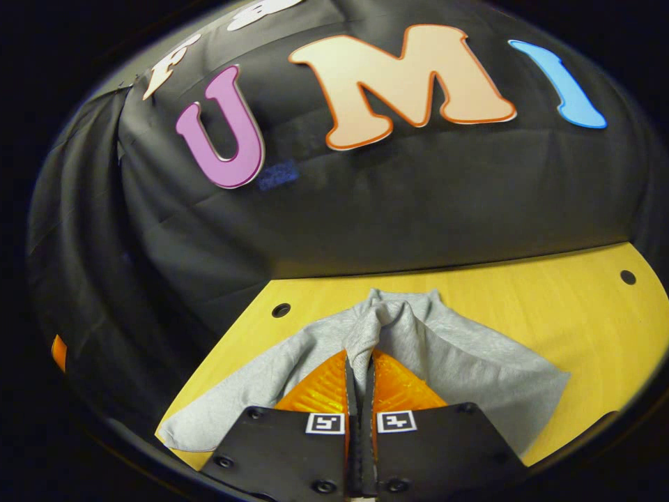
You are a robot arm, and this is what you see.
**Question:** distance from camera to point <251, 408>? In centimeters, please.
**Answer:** 6.4 cm.

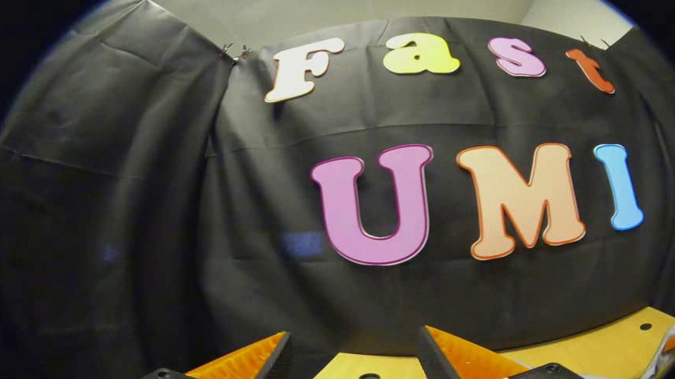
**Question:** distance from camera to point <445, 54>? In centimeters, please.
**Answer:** 62.9 cm.

